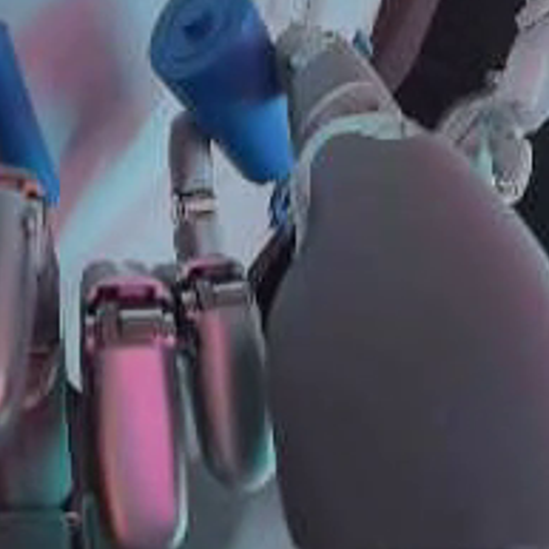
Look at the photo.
Operator: What's the depth of the surface at (x=248, y=209) in this frame? Roughly is fine.
Robot: 331 millimetres
Operator: What's the depth of the surface at (x=126, y=115) in this frame? Roughly is fine.
Robot: 143 millimetres
Operator: What's the depth of the surface at (x=283, y=15) in this frame? Roughly is fine.
Robot: 173 millimetres
Operator: What's the depth of the surface at (x=140, y=226) in this frame? Roughly is fine.
Robot: 197 millimetres
Operator: What's the depth of the surface at (x=106, y=58) in this frame? Roughly is fine.
Robot: 118 millimetres
Operator: What's the depth of the surface at (x=69, y=189) in this frame? Roughly is fine.
Robot: 137 millimetres
Operator: Work out how far the surface at (x=41, y=89) is from the camera's viewpoint. Roughly is fine.
Robot: 102 millimetres
Operator: Report the point-to-point distance between the surface at (x=248, y=209) and the surface at (x=283, y=15). Roughly is fine.
Robot: 170 millimetres
